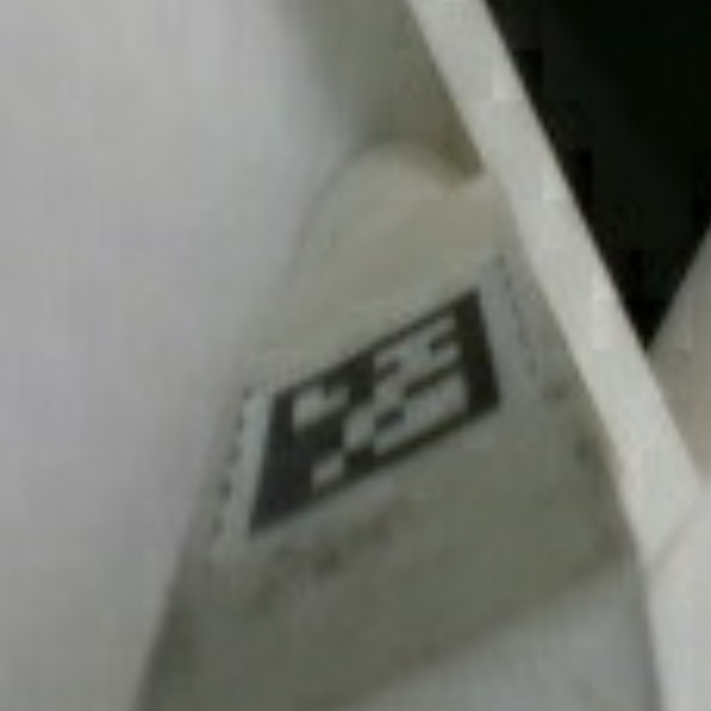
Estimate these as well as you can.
Find the distance between the spot at (x=28, y=358) and the camera. (in mm) 143
Find the distance between the spot at (x=290, y=433) and the camera. (in mm) 86
Find the distance between the spot at (x=339, y=127) and the camera. (in mm) 137
Find the distance between the spot at (x=283, y=146) and the camera. (in mm) 137
Find the distance between the spot at (x=134, y=564) and the camera. (in mm) 148
